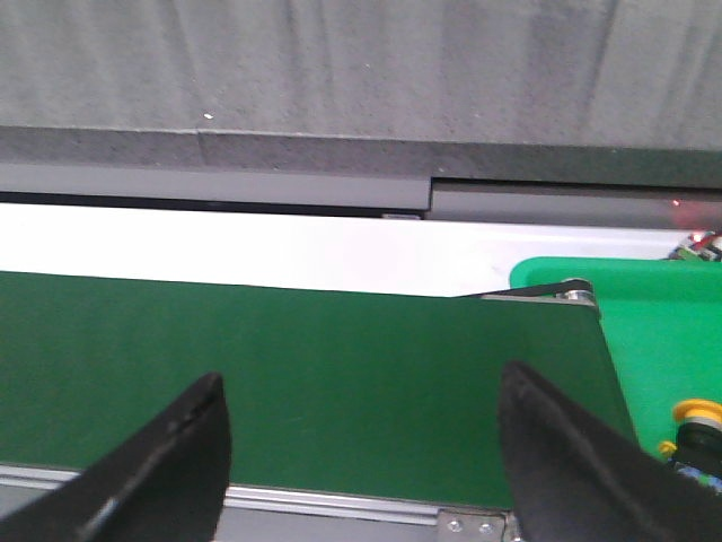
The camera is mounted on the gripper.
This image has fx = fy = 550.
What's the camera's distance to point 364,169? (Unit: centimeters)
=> roughly 53.1 cm
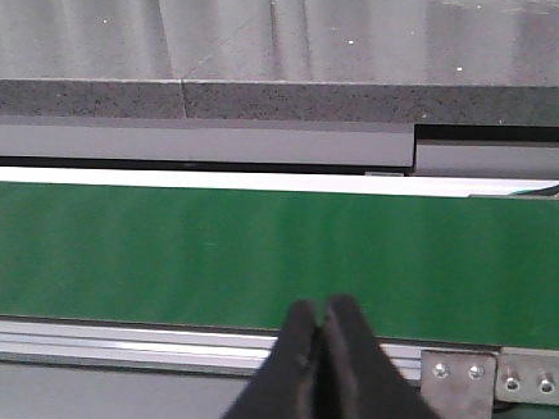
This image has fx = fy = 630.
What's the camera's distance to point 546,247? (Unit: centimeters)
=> roughly 35.9 cm
